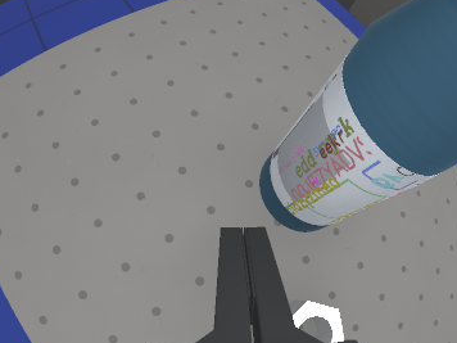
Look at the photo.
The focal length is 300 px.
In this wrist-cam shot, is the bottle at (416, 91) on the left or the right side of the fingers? Right.
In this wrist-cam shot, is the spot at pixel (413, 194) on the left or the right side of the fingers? Right.
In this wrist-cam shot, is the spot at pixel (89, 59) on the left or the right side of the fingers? Left.
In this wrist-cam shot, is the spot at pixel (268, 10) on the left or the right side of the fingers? Right.
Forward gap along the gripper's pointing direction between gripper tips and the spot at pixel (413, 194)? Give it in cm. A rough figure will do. 4 cm.
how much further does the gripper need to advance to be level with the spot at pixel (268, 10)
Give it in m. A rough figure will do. 0.11 m.
